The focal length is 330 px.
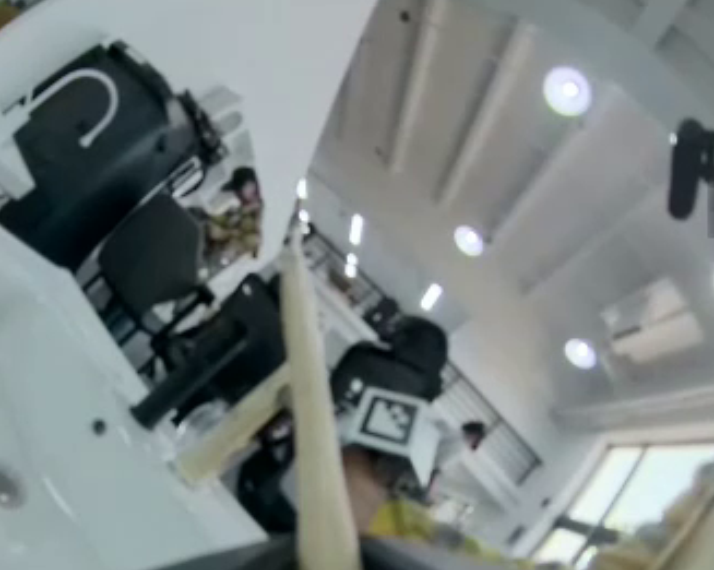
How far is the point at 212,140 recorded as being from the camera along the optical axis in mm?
1366

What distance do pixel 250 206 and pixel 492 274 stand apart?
5.97m

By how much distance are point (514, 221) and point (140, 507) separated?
693.3 cm

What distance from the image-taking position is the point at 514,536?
166.32 inches

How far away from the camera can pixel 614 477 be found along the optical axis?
415.7cm

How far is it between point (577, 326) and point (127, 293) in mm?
7187

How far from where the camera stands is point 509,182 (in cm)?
606.3

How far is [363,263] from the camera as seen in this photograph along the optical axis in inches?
277.70

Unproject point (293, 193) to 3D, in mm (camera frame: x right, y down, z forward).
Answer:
(-802, -1211, 4323)

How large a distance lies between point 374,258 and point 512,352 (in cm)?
343.9

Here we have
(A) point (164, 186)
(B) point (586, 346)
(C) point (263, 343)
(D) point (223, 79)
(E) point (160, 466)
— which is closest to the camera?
(E) point (160, 466)

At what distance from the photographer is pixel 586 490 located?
172.96 inches

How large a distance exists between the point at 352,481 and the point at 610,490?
248.05 inches

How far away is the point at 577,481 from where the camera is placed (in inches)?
177.16

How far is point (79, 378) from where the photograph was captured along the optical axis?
0.29 metres

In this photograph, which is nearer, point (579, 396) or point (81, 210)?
point (81, 210)

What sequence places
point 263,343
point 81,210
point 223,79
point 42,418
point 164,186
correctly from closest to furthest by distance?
point 42,418 < point 81,210 < point 164,186 < point 263,343 < point 223,79

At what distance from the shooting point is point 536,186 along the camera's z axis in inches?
212.61

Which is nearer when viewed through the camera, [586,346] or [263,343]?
[263,343]

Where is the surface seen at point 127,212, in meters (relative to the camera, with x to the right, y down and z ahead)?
(-0.919, -0.340, 1.201)

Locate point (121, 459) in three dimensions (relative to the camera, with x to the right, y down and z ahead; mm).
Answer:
(-236, 162, 247)

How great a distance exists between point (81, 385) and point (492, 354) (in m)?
6.90
